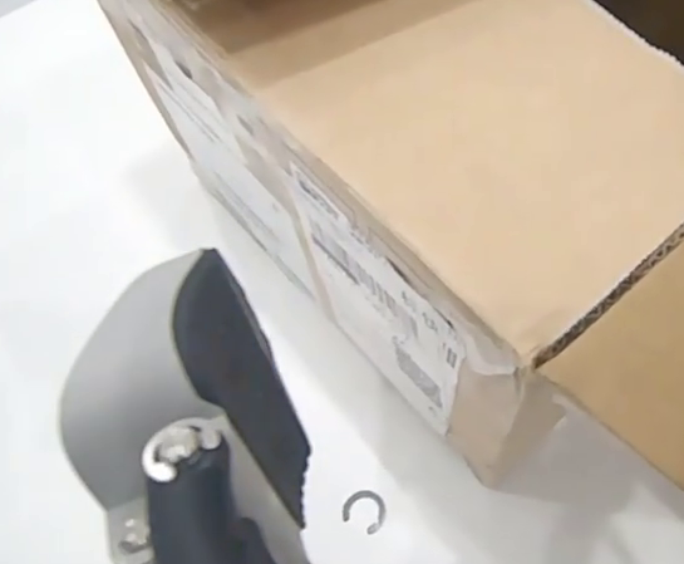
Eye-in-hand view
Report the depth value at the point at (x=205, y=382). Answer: 98 millimetres
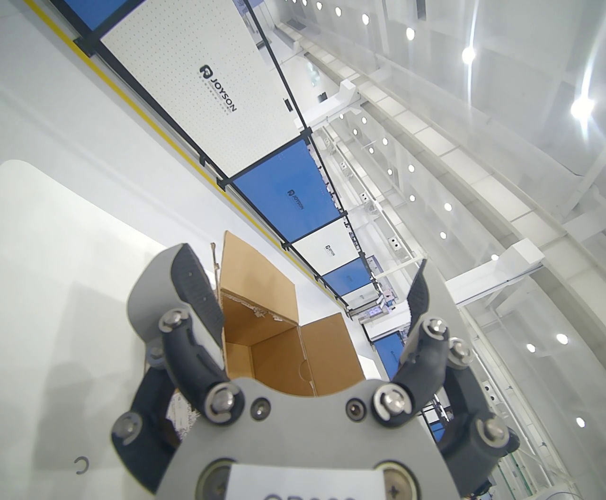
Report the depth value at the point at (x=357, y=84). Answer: 6681 millimetres
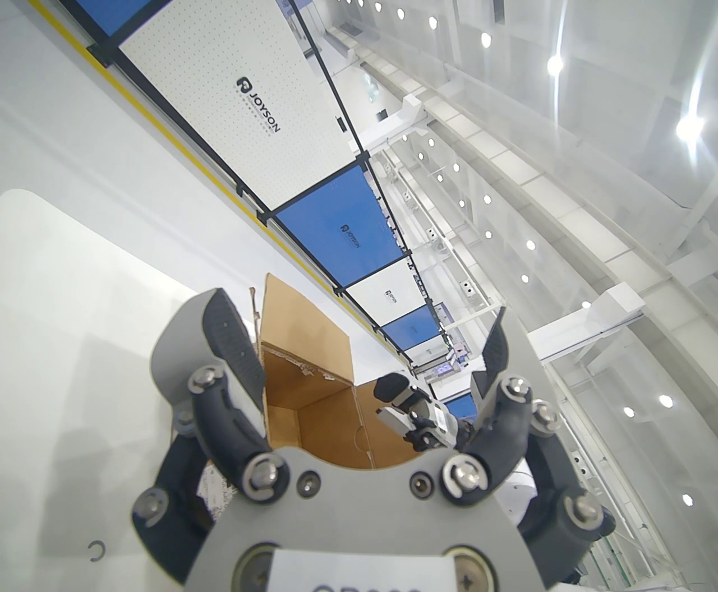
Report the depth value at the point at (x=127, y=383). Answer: 334 millimetres
